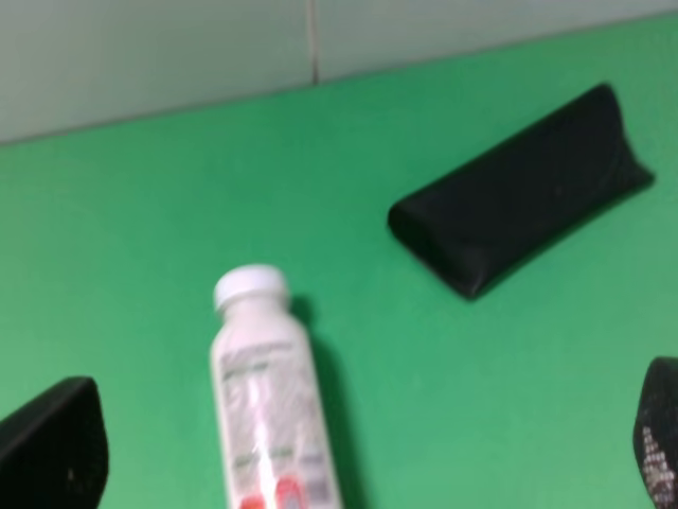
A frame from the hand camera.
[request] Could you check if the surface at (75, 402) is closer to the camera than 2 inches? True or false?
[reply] False
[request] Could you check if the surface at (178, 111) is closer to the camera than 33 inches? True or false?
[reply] True
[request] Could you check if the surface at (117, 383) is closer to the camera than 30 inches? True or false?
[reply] True
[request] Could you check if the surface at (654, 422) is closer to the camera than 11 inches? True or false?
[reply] True
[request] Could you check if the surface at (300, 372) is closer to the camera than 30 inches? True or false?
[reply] True
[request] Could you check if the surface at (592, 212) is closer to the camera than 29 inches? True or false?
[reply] True
